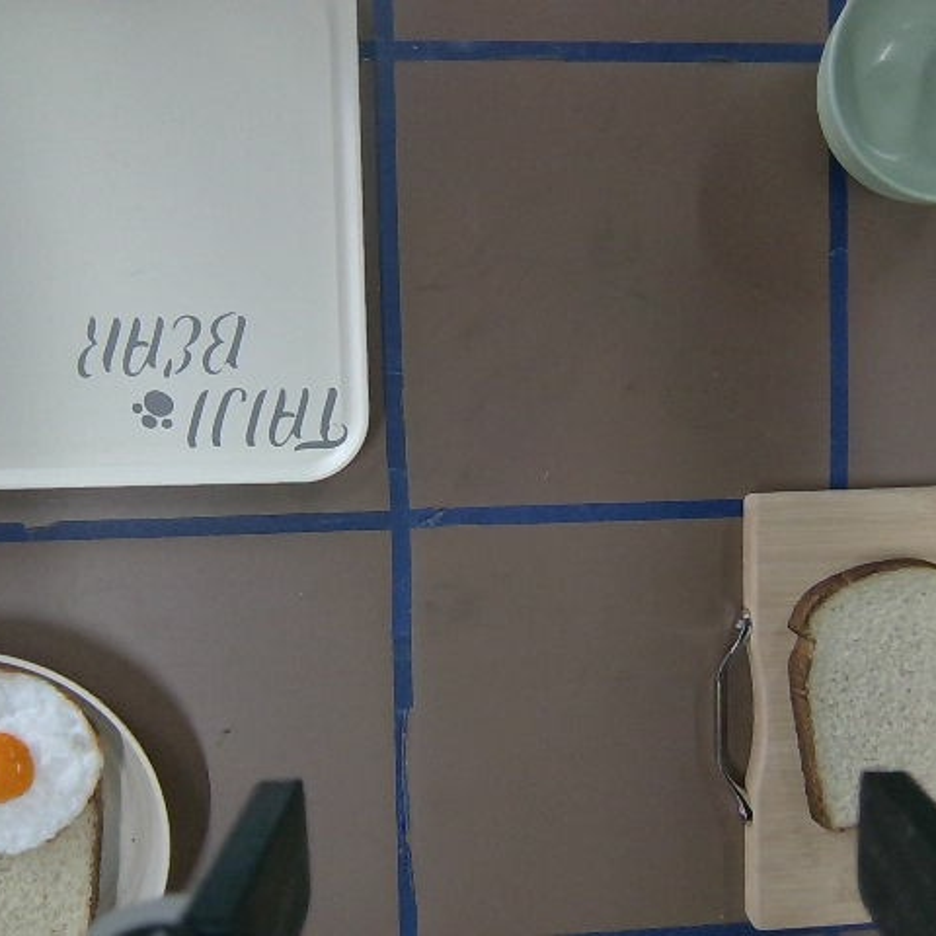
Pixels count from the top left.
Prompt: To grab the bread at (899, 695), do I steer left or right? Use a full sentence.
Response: Relative to the end effector, the bread at (899, 695) falls on the right.

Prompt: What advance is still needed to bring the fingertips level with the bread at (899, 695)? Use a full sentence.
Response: To be level with the bread at (899, 695), the gripper must still advance 31.9 centimetres.

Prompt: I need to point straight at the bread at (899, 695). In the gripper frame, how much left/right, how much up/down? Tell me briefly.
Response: Shift 19.7 centimetres to the right and 10.0 centimetres down.

